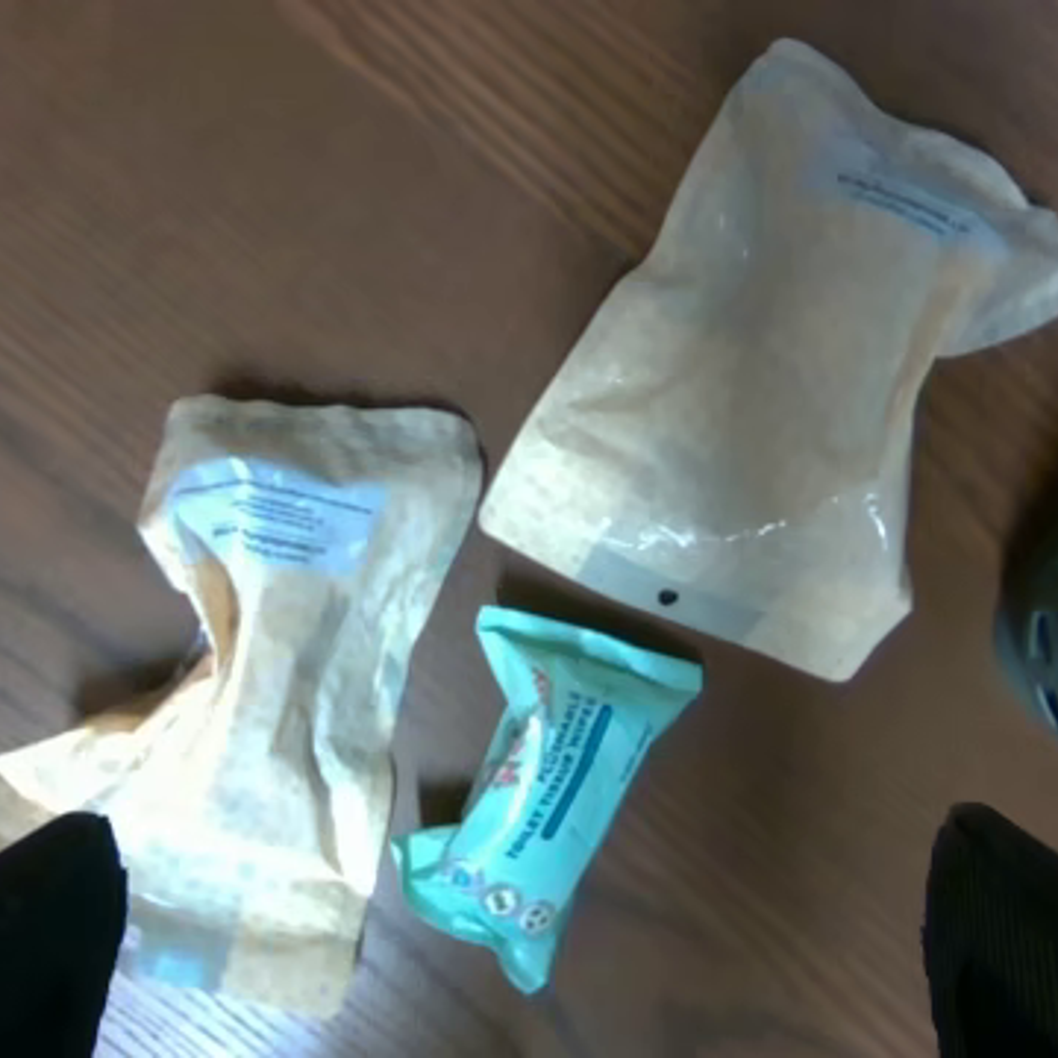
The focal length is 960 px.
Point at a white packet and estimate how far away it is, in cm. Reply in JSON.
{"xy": [856, 260], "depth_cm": 32.3}
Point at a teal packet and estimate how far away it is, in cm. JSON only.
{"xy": [595, 692], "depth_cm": 32.7}
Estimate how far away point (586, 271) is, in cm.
36.9
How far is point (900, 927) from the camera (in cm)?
37.0
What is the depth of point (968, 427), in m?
0.373
